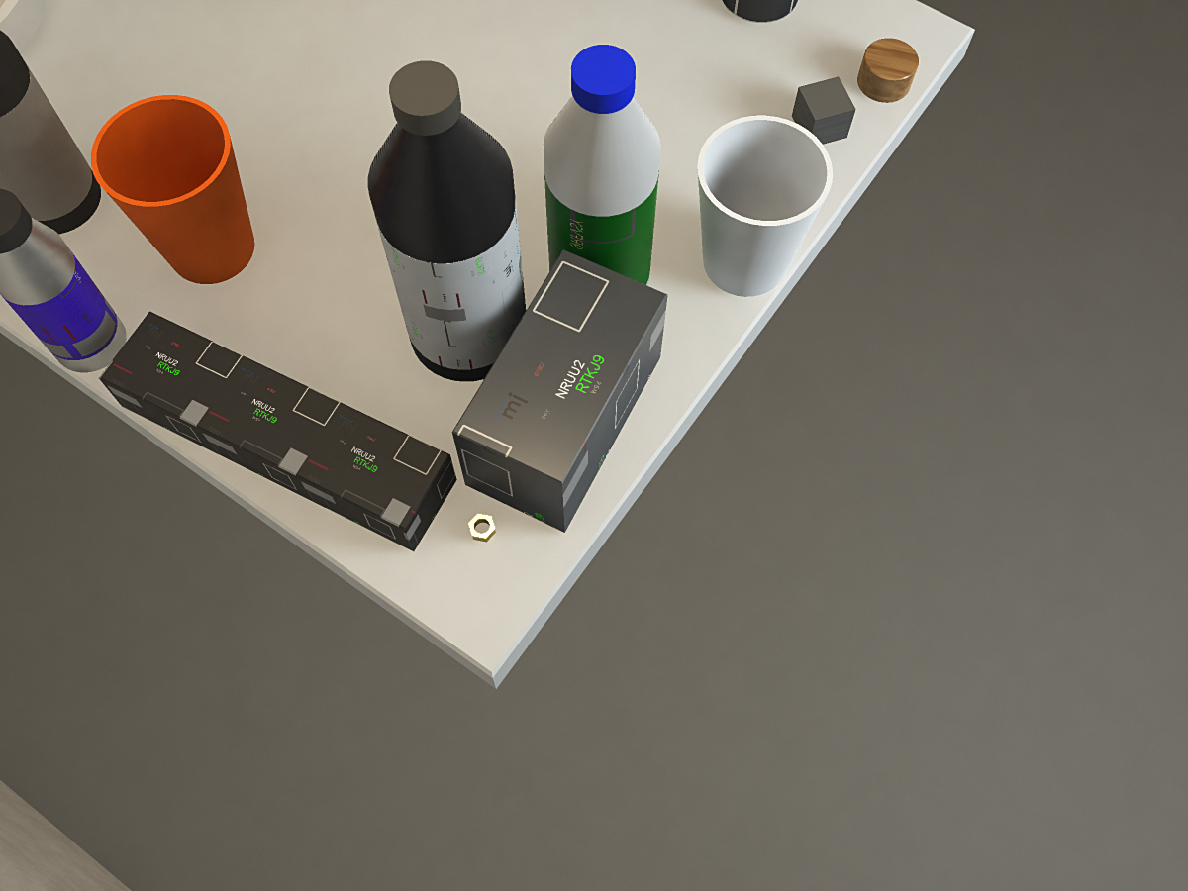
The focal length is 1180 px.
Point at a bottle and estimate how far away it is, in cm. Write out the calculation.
Location: (603, 167)
Edge pixels: (544, 157), (658, 167)
Size in pixels = √((658 − 544)² + (167 − 157)²) = 114 px
True size ≈ 5.7 cm
Depth = focal length × true size ÷ size in pixels = 1180 × 5.7 ÷ 114 = 59.0 cm
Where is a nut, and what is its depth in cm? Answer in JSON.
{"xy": [482, 520], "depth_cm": 64.4}
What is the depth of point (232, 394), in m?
0.638
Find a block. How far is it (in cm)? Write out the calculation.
Location: (825, 110)
Edge pixels: (815, 82), (831, 140)
Size in pixels = √((831 − 815)² + (140 − 82)²) = 60 px
True size ≈ 3.7 cm
Depth = focal length × true size ÷ size in pixels = 1180 × 3.7 ÷ 60 = 72.8 cm
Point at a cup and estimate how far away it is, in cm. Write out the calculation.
Location: (171, 166)
Edge pixels: (123, 108), (251, 254)
Size in pixels = √((251 − 123)² + (254 − 108)²) = 194 px
True size ≈ 10.7 cm
Depth = focal length × true size ÷ size in pixels = 1180 × 10.7 ÷ 194 = 65.1 cm
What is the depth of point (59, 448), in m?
1.485
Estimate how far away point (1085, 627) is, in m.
1.397
